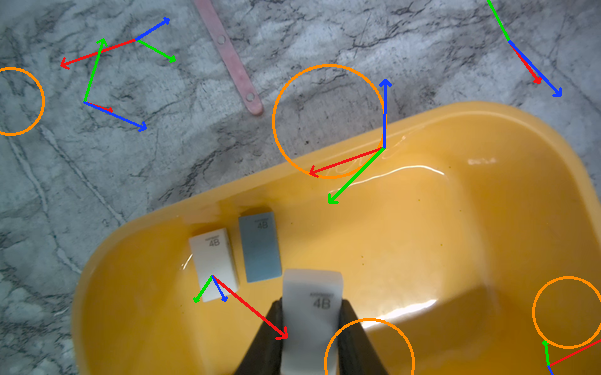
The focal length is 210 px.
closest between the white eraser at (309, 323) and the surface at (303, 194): the white eraser at (309, 323)
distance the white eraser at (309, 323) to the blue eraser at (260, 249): 75 mm
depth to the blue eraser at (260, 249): 146 mm
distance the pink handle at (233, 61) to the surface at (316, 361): 172 mm
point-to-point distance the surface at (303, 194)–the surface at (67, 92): 202 mm
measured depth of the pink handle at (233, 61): 150 mm
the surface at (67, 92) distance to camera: 166 mm
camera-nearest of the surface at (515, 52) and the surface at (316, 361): the surface at (316, 361)
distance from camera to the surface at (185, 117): 160 mm
